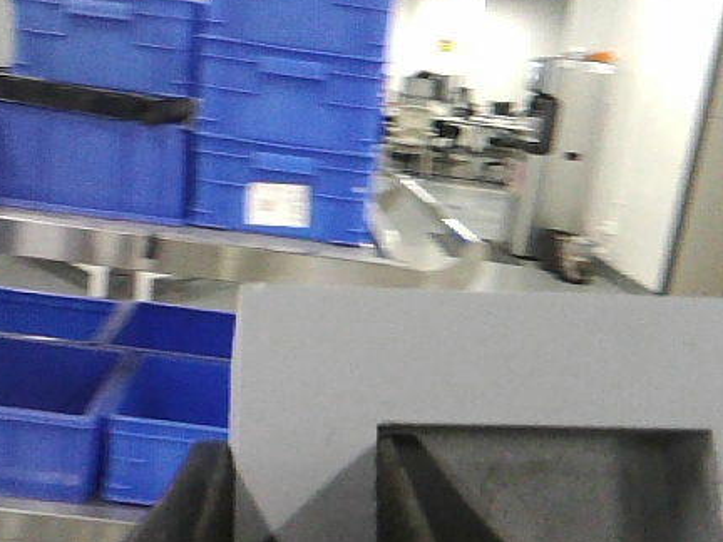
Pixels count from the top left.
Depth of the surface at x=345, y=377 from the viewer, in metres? The camera is 0.12 m from the surface at x=345, y=377.
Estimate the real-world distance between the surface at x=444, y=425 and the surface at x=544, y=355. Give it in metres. Close to 0.02 m.
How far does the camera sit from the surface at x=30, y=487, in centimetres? Close to 136 cm.
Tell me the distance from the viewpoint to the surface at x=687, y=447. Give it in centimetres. 13 cm, roughly.
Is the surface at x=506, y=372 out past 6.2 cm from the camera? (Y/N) Y
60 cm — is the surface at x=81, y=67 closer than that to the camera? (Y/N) N
